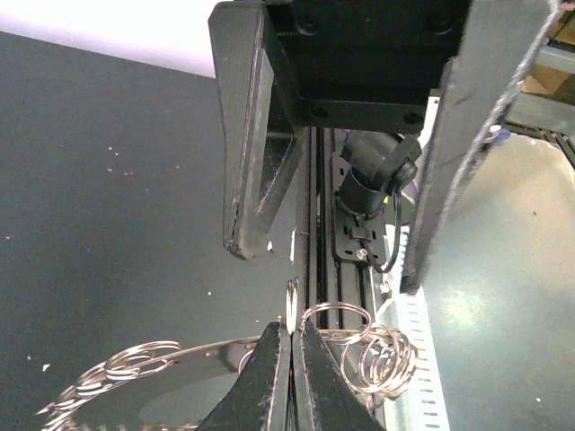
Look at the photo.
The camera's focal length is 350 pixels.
Need depth of pixel column 411, row 321 from the camera. -> Approximately 0.424 metres
Give me the depth of pixel column 511, row 36. -> Approximately 0.083 metres
Need the closer of pixel column 221, row 372 and pixel column 376, row 83 to the camera. -> Pixel column 376, row 83
nearer the camera? pixel column 98, row 259 or pixel column 360, row 106 -> Pixel column 360, row 106
